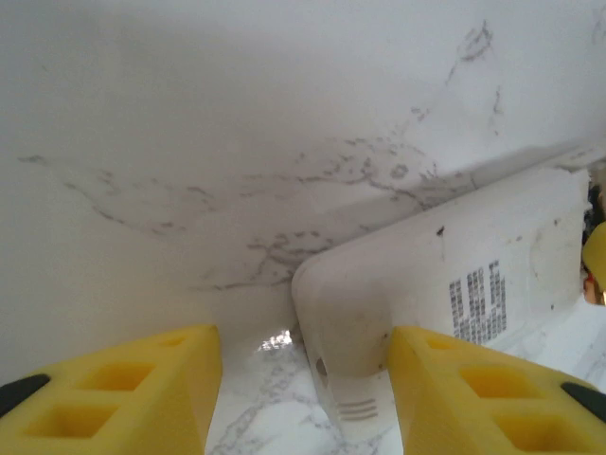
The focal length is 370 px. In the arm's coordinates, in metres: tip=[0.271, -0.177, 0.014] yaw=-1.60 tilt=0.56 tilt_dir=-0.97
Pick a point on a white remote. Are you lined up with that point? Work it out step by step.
White remote: at (454, 275)
Going straight down, the gripper lands at: (305, 341)
Offset right in the image: about 0.038 m
Offset up in the image: about 0.016 m
Image right, in the arm's axes = (cos(yaw), sin(yaw)) = (cos(-1.60), sin(-1.60)) = (-0.029, -1.000)
Image up, in the arm's axes = (-sin(yaw), cos(yaw)) = (1.000, -0.029)
Move = offset right * image right + offset up * image up = 0.038 * (-0.029, -1.000) + 0.016 * (1.000, -0.029) = (0.015, -0.038) m
Target = tip + move = (0.271, -0.177) + (0.015, -0.038) = (0.286, -0.215) m
Distance to move = sqrt(0.015^2 + (-0.038)^2) = 0.041 m
Lined up (within 0.02 m)? 0.041 >= 0.02, so no
